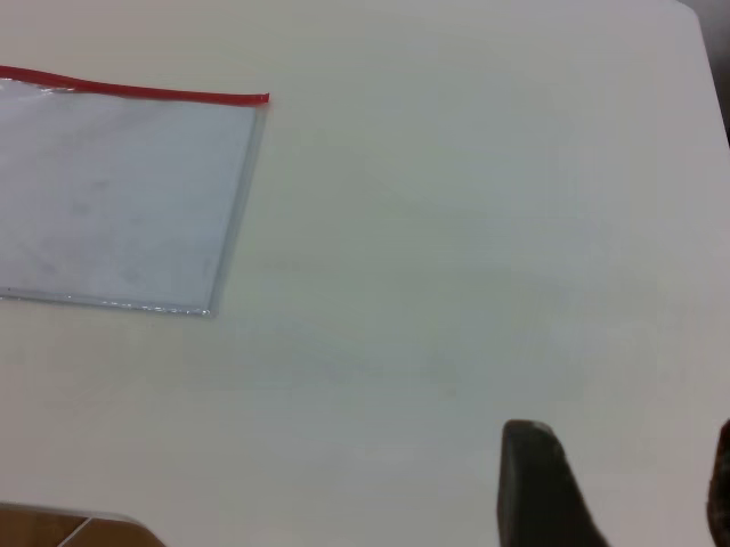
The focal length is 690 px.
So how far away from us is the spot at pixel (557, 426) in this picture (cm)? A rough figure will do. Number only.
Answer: 49
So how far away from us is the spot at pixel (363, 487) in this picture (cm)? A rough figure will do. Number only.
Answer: 47
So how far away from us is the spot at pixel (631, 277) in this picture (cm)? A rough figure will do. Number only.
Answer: 55
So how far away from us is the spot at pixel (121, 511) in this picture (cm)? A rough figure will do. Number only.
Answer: 46
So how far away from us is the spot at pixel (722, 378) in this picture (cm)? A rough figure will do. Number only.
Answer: 50
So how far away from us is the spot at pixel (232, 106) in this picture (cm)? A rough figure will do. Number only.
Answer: 62
